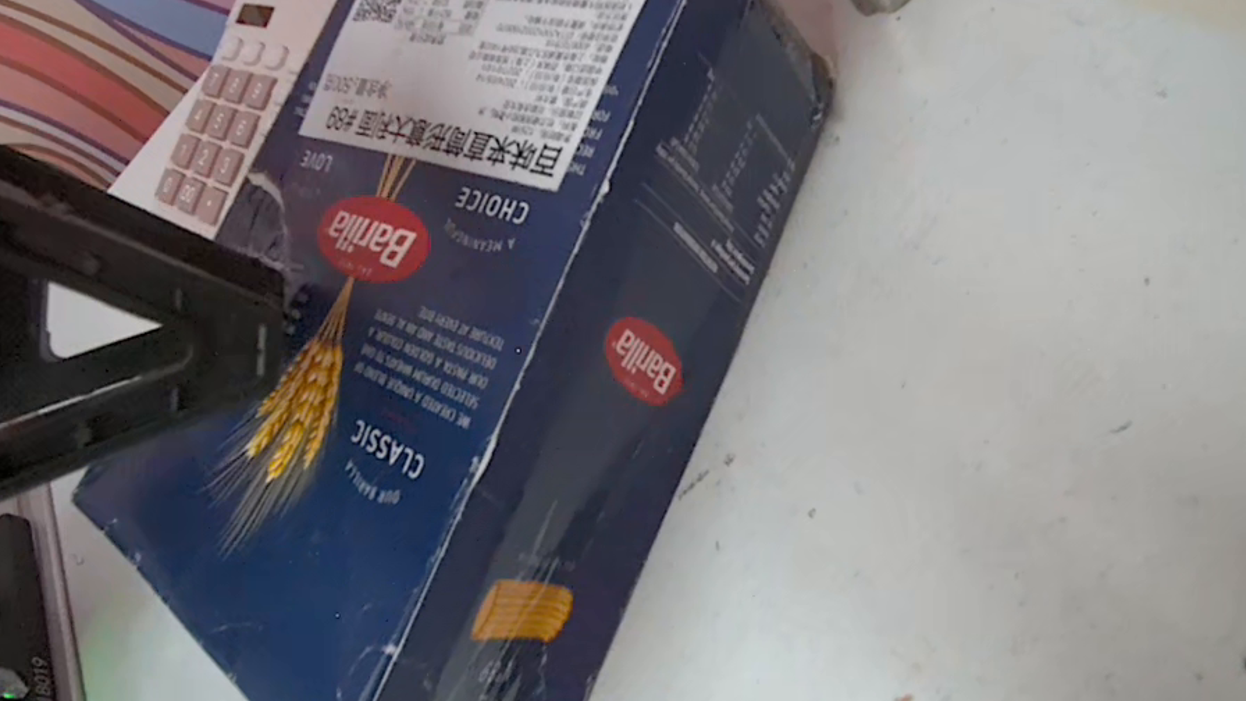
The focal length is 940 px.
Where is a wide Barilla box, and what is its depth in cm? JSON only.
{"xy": [513, 200], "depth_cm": 21.9}
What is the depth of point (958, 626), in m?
0.20
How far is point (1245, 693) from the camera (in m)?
0.17
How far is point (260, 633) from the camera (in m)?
0.20
